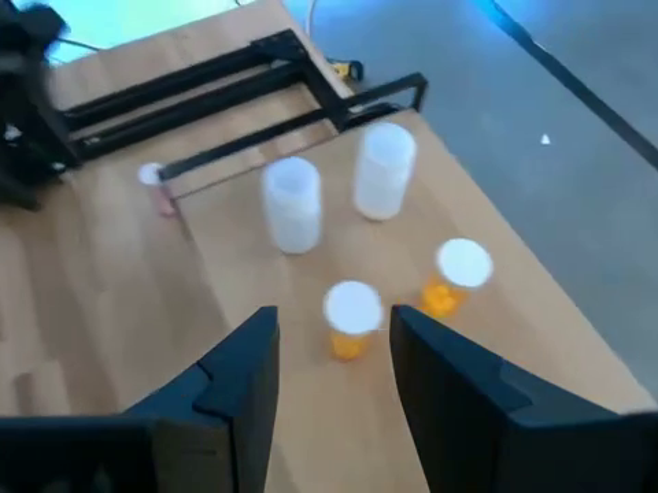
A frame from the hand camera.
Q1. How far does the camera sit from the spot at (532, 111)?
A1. approx. 171.9 cm

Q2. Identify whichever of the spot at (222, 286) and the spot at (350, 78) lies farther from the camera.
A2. the spot at (350, 78)

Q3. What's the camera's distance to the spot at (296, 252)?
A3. approx. 28.7 cm

